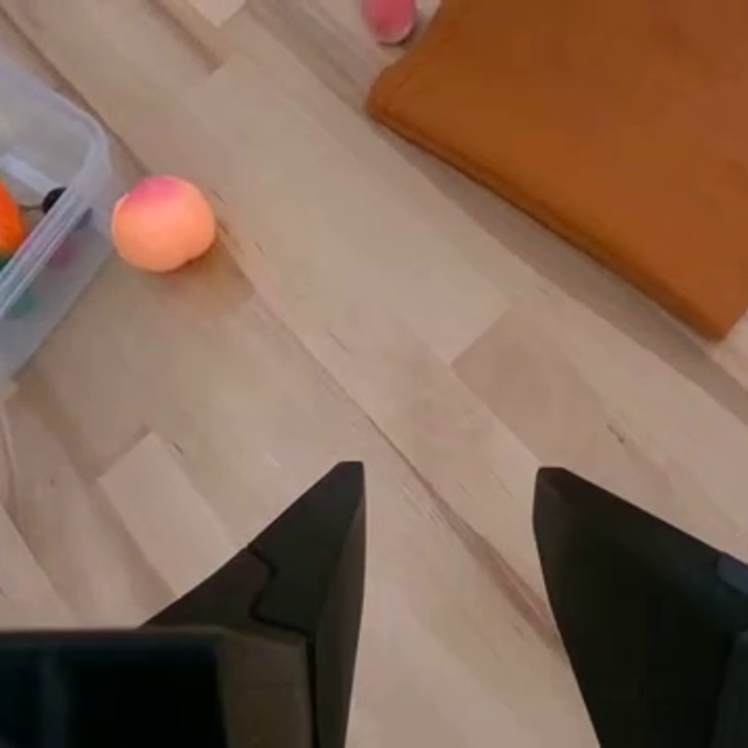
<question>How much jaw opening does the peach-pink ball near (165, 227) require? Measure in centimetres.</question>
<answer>5.2 centimetres</answer>
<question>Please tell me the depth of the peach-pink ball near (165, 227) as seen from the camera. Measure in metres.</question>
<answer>0.349 metres</answer>
